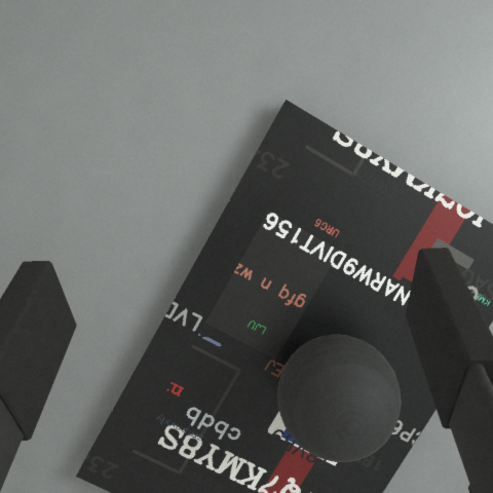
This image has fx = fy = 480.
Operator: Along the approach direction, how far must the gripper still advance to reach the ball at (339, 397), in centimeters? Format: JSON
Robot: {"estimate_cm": 1.7}
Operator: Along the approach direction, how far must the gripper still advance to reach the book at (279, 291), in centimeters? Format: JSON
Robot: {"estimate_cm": 7.8}
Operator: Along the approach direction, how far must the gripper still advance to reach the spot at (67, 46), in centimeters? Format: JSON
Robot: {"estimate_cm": 14.1}
